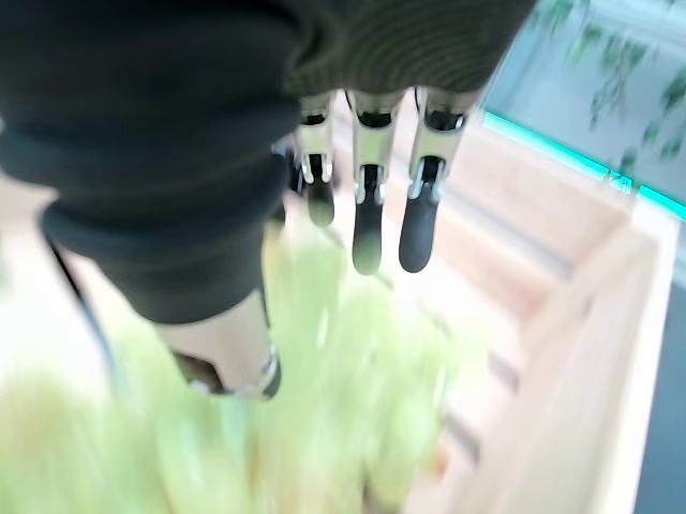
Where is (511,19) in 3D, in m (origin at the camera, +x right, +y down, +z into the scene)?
(0.035, -0.048, 0.064)

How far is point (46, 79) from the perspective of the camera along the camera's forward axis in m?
0.038

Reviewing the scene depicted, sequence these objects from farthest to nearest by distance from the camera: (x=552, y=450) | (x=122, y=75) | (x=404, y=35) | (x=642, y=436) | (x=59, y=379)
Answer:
1. (x=59, y=379)
2. (x=552, y=450)
3. (x=642, y=436)
4. (x=404, y=35)
5. (x=122, y=75)

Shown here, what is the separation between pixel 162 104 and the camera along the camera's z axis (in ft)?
0.141

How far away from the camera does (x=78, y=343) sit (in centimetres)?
20.6

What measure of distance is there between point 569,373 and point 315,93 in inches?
7.02

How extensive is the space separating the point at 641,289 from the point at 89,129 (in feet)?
0.692

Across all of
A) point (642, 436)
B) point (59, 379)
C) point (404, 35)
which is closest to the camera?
point (404, 35)

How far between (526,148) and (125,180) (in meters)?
0.258

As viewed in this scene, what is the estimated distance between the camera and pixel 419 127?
4.78 inches

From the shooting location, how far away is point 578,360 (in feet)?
0.548

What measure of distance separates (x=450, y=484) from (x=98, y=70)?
236 mm

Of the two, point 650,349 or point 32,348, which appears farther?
point 32,348

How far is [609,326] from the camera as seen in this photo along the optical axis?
161mm

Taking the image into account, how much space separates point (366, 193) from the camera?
14.5 cm

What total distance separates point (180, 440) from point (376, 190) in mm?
156

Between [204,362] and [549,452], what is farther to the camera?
[549,452]

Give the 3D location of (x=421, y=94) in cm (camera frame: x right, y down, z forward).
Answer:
(3.0, -5.7, 10.8)

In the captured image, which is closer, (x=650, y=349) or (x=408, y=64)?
(x=408, y=64)

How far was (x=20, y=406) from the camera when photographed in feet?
0.570

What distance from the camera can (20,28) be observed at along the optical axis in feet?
0.100

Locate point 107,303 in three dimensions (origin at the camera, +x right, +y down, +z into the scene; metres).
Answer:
(-0.149, 0.020, 0.228)
